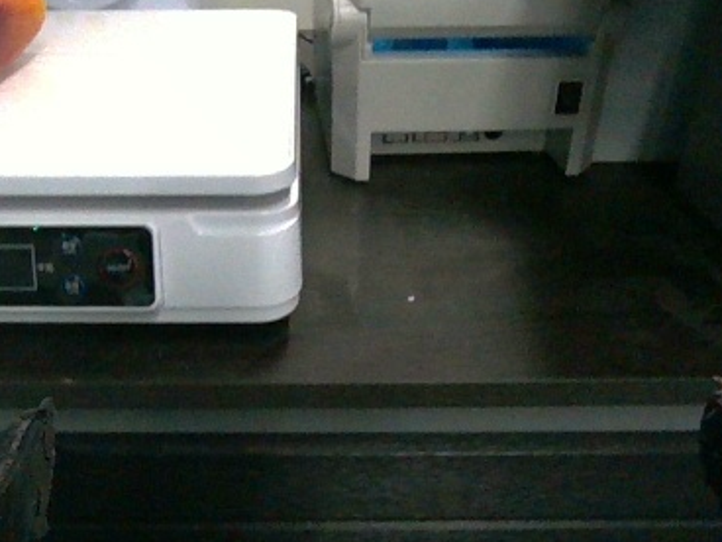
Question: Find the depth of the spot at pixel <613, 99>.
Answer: about 53.2 cm

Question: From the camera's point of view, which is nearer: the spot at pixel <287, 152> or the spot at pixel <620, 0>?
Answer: the spot at pixel <287, 152>

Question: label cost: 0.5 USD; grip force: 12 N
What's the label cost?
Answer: The label cost is 0.5 USD.

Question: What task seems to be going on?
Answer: It looks like something orange is being weighed on a scale.

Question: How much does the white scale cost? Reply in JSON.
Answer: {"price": null, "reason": "can't tell from the photo"}

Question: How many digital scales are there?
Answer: Just one

